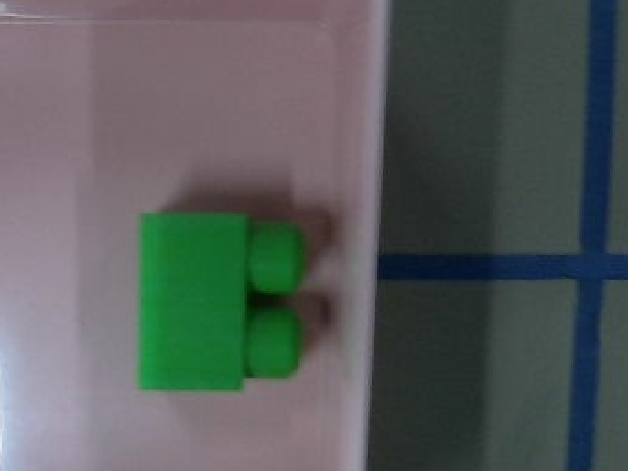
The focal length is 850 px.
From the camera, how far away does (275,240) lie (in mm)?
295

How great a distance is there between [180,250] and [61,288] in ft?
0.215

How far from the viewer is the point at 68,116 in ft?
1.065

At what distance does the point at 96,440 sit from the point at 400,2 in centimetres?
20.4

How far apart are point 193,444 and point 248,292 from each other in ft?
0.239

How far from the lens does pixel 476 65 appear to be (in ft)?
1.064

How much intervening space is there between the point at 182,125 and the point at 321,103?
0.175 feet

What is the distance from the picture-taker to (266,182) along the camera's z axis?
0.324 m

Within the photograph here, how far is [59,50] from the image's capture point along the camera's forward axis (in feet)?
1.066

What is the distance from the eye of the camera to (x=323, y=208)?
32.3 cm

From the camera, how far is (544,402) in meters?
0.326

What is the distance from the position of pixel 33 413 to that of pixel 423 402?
153 millimetres

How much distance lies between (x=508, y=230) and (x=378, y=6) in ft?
0.431

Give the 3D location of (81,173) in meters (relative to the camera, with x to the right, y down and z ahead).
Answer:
(-0.090, -0.024, 0.325)

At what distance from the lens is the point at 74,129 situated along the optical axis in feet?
1.065

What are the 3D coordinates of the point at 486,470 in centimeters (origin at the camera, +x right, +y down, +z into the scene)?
(6.6, 9.0, 32.7)

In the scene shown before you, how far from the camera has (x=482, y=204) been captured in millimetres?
325

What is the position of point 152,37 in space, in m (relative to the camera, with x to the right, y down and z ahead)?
(-0.061, -0.075, 0.325)
